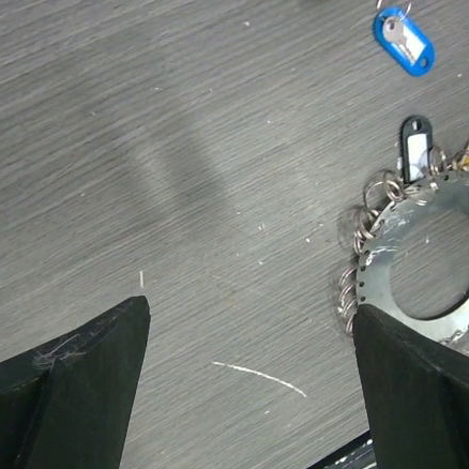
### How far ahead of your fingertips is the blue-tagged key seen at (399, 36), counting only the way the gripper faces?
18.2 cm

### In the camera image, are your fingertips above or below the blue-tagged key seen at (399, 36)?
Below

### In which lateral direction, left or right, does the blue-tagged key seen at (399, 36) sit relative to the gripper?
Right

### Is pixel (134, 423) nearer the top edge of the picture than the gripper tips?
No

